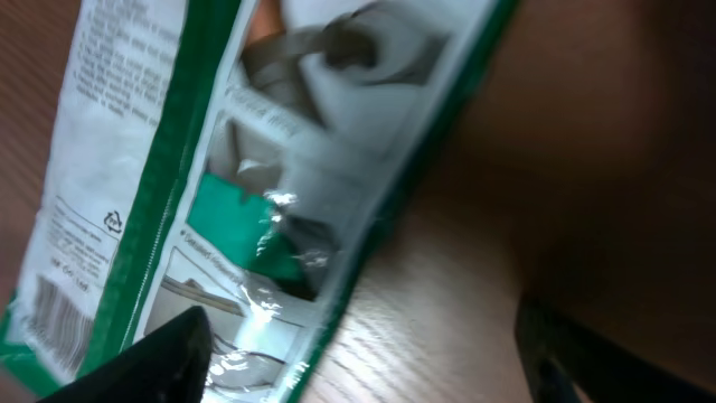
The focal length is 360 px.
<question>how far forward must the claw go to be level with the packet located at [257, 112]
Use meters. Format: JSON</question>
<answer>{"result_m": 0.031}</answer>
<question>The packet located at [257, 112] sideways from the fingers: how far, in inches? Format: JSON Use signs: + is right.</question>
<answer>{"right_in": -1.1}</answer>
